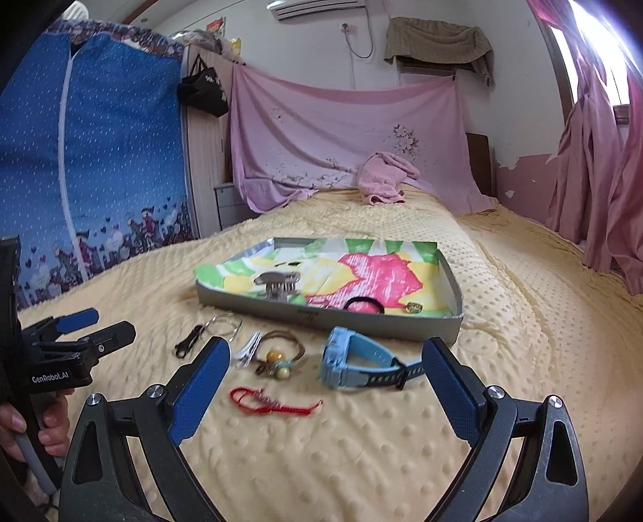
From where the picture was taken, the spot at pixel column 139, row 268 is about 16 inches away.
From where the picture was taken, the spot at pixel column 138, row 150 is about 31 inches away.
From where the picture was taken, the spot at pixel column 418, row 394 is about 7 inches away.
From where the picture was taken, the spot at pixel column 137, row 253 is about 34 inches away.
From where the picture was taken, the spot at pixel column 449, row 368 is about 3 inches away.
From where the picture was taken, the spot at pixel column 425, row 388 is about 7 inches away.
